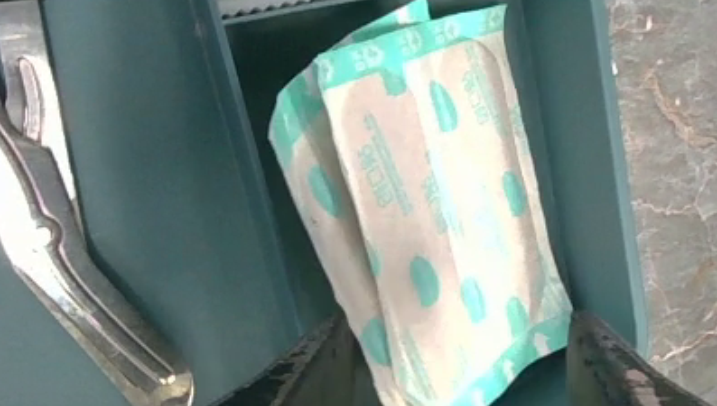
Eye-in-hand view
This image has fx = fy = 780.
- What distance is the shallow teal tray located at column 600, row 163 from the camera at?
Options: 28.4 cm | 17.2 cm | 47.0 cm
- 17.2 cm
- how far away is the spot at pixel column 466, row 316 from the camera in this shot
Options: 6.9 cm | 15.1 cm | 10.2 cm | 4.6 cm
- 15.1 cm
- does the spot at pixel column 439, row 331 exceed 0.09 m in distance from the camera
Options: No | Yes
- Yes
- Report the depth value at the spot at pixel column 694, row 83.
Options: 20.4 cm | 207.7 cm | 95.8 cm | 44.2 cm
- 20.4 cm
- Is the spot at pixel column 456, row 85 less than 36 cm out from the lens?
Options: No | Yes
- Yes
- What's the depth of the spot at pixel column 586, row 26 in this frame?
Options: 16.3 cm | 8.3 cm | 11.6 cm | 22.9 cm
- 16.3 cm
